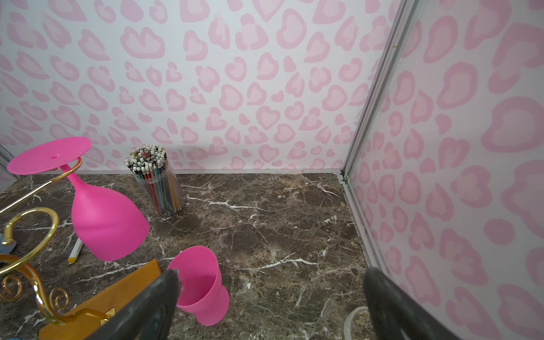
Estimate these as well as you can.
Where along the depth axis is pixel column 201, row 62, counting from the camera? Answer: roughly 48.7 centimetres
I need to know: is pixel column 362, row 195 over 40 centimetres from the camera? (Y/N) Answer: Y
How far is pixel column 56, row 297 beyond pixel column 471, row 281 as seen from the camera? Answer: roughly 10.5 centimetres
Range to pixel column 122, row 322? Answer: roughly 6.4 centimetres
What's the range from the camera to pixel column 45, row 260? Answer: roughly 47.2 centimetres
